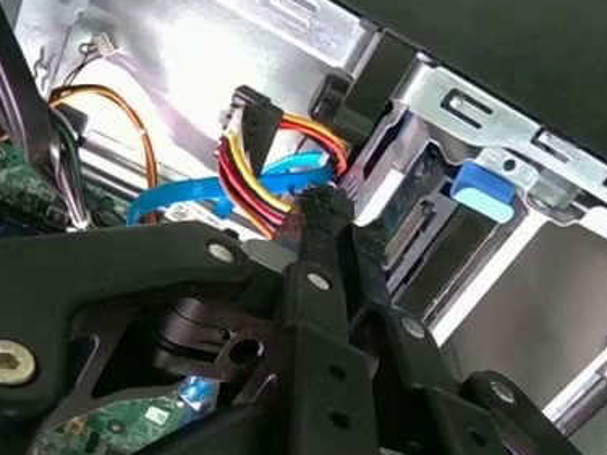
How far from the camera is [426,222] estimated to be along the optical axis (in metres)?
0.184

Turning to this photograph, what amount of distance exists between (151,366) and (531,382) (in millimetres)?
182

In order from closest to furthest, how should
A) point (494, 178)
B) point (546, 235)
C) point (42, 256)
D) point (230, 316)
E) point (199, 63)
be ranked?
point (42, 256), point (230, 316), point (494, 178), point (546, 235), point (199, 63)

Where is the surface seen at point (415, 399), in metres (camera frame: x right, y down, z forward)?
(0.018, 0.028, 0.104)

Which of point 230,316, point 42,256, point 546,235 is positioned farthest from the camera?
point 546,235

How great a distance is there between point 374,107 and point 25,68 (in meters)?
0.111

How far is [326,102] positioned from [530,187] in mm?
133

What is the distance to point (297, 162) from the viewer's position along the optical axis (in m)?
0.248

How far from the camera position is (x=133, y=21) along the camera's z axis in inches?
12.15

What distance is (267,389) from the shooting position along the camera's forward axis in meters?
0.092

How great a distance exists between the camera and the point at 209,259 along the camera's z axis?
0.109m

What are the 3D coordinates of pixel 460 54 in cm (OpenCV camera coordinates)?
(3.4, -3.8, 14.5)

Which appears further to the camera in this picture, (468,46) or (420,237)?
(420,237)

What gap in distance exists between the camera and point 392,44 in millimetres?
147

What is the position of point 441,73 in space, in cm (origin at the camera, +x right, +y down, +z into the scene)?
(3.1, -3.4, 14.9)

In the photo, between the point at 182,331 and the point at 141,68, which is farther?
the point at 141,68

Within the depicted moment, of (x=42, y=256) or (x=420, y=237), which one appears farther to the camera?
(x=420, y=237)

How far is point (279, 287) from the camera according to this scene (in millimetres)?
118

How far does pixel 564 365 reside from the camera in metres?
0.228

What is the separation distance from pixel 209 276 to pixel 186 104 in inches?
9.29

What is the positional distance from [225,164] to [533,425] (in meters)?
0.109

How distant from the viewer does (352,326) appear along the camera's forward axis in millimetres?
131

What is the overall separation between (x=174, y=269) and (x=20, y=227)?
0.857 ft
